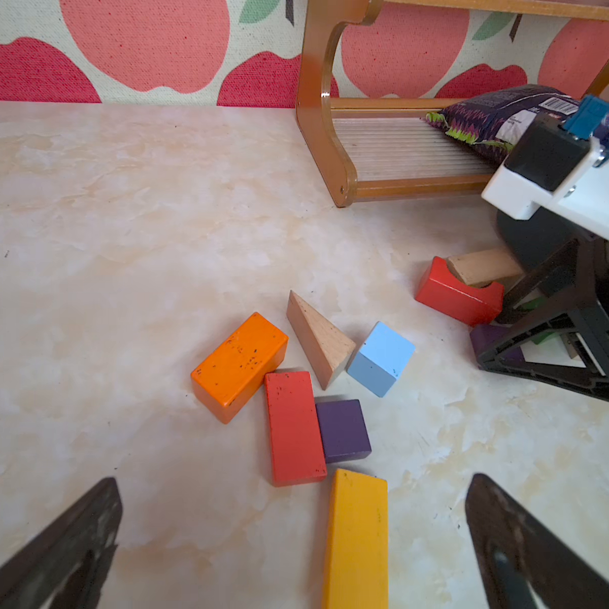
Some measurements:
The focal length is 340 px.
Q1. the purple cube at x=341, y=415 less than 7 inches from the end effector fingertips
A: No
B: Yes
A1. B

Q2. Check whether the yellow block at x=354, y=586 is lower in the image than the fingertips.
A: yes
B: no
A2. A

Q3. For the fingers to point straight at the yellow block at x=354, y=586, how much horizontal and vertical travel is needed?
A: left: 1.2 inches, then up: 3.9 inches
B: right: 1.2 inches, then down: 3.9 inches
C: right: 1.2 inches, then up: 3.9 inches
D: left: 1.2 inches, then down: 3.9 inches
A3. B

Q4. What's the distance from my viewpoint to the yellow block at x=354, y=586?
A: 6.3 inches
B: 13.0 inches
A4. A

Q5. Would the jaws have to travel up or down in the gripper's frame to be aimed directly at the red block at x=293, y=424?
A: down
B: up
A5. A

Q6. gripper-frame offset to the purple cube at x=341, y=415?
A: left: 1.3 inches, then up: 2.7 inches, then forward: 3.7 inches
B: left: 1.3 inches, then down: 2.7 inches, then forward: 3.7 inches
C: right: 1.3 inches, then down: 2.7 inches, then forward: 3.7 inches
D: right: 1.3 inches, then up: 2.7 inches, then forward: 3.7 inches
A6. C

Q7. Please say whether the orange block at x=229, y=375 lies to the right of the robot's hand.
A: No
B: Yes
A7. A

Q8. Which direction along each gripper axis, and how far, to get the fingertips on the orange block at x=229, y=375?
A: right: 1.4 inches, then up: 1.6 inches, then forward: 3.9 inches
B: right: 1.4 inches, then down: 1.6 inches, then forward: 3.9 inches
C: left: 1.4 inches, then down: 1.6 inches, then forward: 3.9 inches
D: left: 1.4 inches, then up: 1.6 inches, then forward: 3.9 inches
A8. C

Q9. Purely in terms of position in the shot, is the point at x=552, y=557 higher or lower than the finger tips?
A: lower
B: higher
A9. A

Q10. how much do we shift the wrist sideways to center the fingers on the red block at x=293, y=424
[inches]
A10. right: 0.1 inches

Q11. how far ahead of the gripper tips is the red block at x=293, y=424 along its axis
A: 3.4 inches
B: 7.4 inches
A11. A

